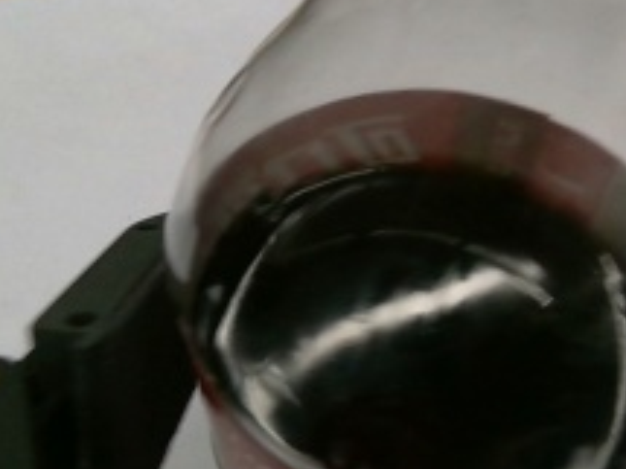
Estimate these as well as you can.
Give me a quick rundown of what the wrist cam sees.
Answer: A rounded, see-through container with a reddish band and dark contents fills most of the view, with bright reflections across it. A black gripper-like part sits at the lower left, and the background is a plain pale surface. The image is somewhat blurry.
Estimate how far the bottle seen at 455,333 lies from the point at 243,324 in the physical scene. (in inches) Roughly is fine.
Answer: 1 inch.
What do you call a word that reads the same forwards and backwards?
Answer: A palindrome
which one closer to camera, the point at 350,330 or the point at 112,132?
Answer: The point at 350,330.
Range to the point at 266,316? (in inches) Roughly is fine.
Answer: 3 inches.
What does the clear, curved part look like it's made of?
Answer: Clear glass or plastic
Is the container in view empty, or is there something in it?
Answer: It isn't empty; there's dark liquid inside.
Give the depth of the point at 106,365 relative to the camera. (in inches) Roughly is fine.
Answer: 3 inches.
